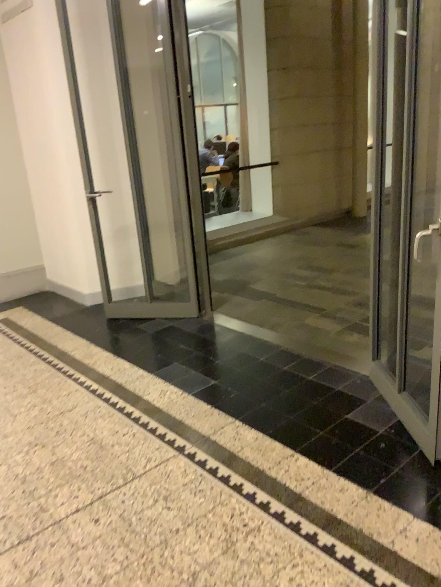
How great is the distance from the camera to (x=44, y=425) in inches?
111

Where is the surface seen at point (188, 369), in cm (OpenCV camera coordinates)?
(-21, 49, 332)

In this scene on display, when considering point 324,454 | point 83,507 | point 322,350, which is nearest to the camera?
point 83,507

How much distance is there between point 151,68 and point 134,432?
136 inches

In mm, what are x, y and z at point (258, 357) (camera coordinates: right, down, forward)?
(253, 424, 3403)

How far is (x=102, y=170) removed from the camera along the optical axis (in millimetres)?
4486

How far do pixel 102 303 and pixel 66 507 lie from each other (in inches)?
97.8

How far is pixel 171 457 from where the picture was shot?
8.03ft

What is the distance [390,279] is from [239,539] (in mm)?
1449

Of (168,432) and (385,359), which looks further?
(385,359)

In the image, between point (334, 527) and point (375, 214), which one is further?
point (375, 214)

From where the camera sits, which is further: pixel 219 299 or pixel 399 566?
pixel 219 299

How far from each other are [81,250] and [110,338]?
111 centimetres

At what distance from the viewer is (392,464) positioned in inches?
89.4

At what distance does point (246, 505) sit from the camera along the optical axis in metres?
2.09

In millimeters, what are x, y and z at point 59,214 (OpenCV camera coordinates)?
(-1495, -737, 4759)

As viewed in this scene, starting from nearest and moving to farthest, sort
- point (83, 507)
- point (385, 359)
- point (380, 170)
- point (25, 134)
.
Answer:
point (83, 507)
point (380, 170)
point (385, 359)
point (25, 134)

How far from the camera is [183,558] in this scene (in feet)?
6.09

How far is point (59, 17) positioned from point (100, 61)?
56cm

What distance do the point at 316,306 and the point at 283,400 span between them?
153 cm

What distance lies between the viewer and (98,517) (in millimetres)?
2097

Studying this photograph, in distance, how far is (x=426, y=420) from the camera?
232 cm

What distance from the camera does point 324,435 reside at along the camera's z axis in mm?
2512
